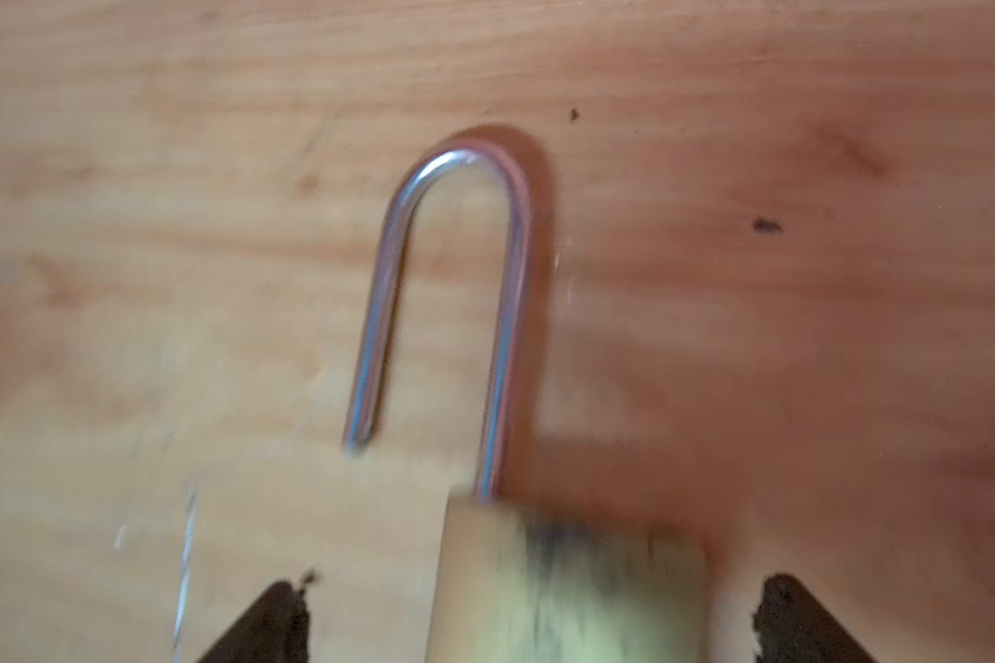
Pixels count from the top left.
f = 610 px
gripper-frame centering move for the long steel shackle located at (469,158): 1.6 centimeters left, 3.4 centimeters up
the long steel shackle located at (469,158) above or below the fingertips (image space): above
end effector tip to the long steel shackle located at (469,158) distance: 11.1 centimeters
